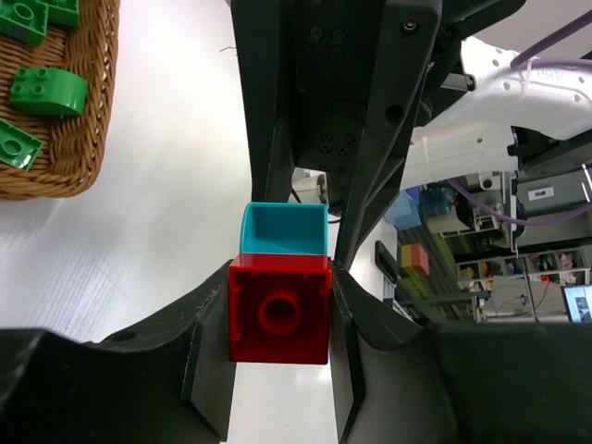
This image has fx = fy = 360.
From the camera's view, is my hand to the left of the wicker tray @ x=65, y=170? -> No.
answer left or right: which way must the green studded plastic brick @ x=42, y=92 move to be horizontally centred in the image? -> Right.
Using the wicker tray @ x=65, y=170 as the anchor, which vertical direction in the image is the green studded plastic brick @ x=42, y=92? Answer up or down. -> Up.
